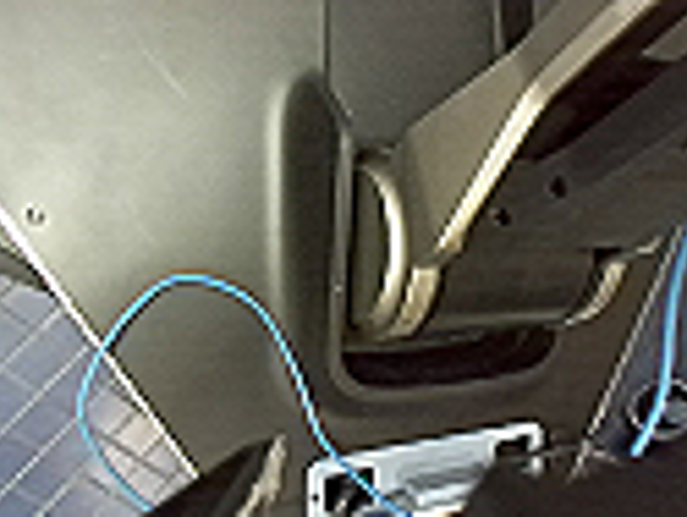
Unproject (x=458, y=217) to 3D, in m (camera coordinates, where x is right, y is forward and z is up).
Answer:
(0.059, 0.256, 0.021)

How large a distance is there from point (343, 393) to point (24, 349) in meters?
0.432

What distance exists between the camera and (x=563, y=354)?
43.5 centimetres

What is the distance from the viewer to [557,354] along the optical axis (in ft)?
1.317

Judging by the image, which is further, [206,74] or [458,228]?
[206,74]

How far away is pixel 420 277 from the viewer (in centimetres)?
28.4

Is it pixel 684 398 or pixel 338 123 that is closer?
pixel 338 123

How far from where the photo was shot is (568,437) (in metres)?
0.447

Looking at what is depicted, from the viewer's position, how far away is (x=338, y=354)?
0.321 m

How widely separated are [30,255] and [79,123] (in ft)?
0.264

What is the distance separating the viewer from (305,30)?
0.347 m

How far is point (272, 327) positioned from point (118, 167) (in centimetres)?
13.5

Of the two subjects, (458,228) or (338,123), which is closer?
(458,228)

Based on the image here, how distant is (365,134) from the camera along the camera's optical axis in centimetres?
39.6

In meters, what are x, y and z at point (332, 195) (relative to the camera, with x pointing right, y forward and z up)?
(-0.007, 0.312, 0.040)

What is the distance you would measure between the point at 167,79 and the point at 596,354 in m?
0.421

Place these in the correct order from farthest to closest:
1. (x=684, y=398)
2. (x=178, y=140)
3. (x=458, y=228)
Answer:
(x=684, y=398) > (x=178, y=140) > (x=458, y=228)

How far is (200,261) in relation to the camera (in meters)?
0.312

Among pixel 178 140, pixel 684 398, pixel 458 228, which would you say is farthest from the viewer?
pixel 684 398

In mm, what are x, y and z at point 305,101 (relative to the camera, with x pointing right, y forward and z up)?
(-26, 330, 104)

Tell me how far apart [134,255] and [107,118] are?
8.3 cm

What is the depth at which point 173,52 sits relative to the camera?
309mm

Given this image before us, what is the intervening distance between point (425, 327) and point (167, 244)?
0.167 metres
